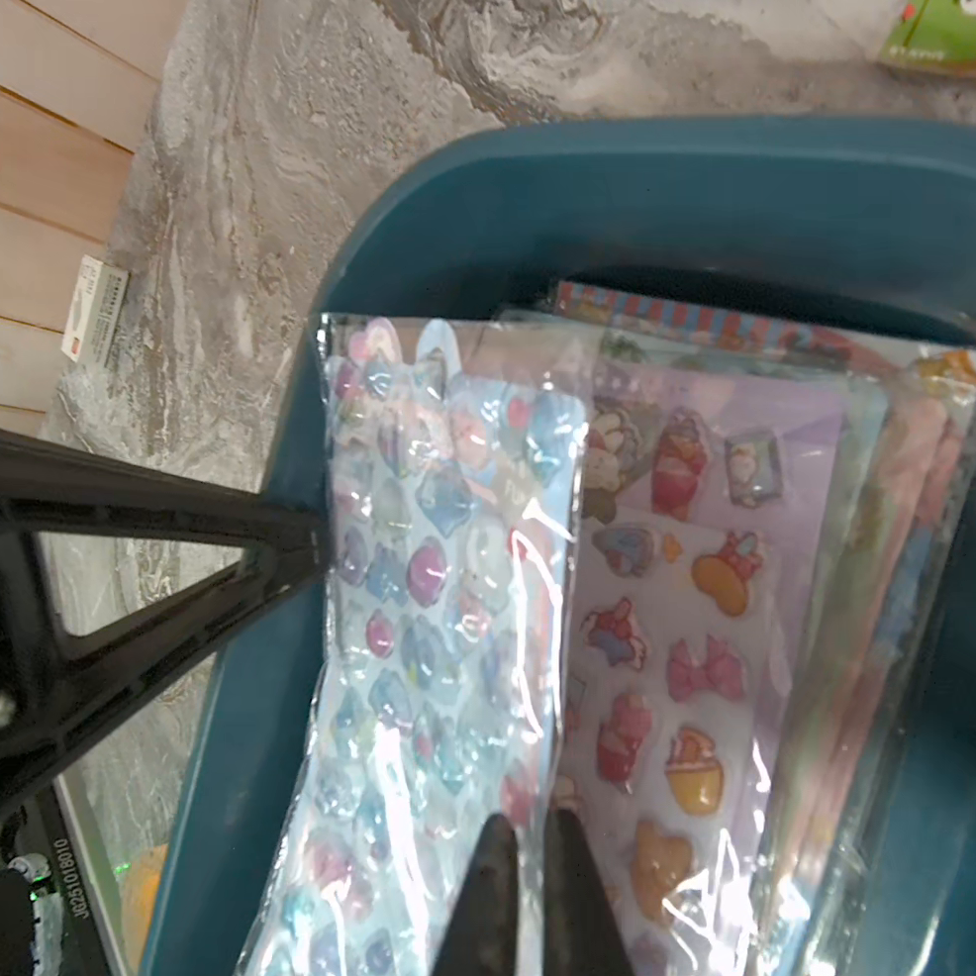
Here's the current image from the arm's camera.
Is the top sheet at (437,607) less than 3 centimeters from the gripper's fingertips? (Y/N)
N.
